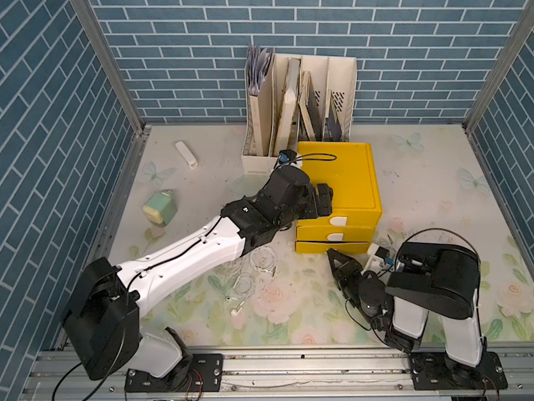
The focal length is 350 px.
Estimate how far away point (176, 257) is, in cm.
47.9
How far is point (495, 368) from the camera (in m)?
0.756
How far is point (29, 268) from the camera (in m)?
0.744
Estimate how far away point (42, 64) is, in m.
0.789
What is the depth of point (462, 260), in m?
0.528
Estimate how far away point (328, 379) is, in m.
0.746
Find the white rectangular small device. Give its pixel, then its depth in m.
(192, 162), 1.095 m
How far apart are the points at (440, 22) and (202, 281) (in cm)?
95.8
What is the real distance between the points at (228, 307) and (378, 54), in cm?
82.1
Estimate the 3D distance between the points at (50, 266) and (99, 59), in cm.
58.4
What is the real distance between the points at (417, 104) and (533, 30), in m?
0.378
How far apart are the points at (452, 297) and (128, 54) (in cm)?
104.4
